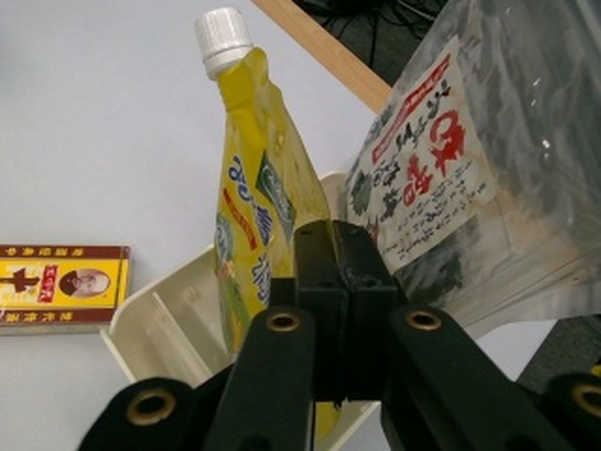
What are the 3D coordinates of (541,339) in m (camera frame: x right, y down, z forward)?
(0.221, 0.104, 0.374)

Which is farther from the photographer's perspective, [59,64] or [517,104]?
[59,64]

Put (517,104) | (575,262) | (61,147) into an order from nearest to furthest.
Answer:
(575,262), (517,104), (61,147)

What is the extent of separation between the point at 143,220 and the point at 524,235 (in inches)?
11.35

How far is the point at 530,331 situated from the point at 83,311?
14.73 inches

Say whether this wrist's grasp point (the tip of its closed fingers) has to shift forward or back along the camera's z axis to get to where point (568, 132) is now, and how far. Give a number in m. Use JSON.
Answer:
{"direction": "forward", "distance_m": 0.019}

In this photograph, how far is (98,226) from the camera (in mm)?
329

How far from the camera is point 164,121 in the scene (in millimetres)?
395

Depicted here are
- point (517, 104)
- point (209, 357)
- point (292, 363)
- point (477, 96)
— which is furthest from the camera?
point (209, 357)

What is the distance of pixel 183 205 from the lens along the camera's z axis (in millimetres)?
355

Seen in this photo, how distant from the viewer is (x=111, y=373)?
27.9cm

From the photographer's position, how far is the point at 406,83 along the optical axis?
241 mm

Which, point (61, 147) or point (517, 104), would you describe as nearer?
point (517, 104)

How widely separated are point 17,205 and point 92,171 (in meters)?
0.063

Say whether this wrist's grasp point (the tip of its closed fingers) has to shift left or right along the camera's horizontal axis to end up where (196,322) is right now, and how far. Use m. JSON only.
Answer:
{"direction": "left", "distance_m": 0.085}

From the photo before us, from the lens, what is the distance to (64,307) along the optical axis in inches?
10.65

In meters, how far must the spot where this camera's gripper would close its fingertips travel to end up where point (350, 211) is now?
0.176

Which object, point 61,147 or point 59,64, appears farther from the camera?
point 59,64

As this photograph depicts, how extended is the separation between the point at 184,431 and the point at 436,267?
6.06 inches

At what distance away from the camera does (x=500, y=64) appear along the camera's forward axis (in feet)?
0.539

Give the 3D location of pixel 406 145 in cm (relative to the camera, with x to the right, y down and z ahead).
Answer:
(5.8, -4.4, 22.4)

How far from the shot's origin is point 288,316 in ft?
0.243

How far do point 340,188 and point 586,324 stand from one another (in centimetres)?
125.4

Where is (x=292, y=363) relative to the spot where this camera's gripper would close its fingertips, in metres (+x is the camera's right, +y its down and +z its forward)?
(-0.008, 0.013, -0.050)

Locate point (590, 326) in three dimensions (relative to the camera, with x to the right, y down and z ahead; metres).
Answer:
(0.864, 0.300, 1.219)

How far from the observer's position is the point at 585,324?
1223mm

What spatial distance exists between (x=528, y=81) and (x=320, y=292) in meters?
0.124
